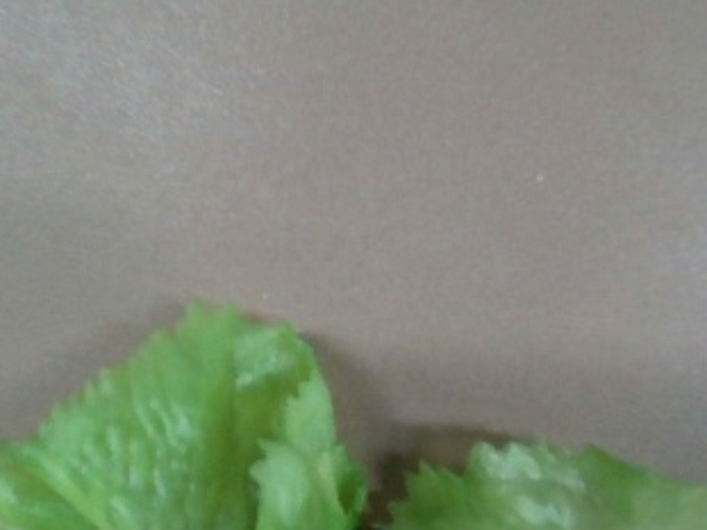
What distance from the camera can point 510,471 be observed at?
0.160 metres

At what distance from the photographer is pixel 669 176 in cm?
16.8

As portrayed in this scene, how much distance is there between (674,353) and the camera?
0.169 m

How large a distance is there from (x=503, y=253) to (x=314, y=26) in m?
0.056

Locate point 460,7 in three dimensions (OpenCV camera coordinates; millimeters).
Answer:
(20, -49, 166)

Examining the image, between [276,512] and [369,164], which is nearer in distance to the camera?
[276,512]

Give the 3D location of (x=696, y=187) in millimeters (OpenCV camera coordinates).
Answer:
(67, -15, 168)

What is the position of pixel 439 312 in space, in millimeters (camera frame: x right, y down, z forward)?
(17, 9, 168)

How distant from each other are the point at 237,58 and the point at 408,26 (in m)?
0.033

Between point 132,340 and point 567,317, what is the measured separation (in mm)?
83

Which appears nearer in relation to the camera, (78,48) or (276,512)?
(276,512)

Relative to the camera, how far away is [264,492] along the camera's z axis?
0.459 feet

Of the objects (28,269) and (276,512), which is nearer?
(276,512)

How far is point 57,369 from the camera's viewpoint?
0.168 metres

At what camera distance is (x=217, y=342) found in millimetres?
162

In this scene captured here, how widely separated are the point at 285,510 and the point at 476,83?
0.086 m

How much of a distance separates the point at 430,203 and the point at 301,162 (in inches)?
1.01

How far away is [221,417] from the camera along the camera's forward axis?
154mm

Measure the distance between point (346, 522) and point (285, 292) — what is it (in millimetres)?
46

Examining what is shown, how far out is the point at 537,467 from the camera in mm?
159

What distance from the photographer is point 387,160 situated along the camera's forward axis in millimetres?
167
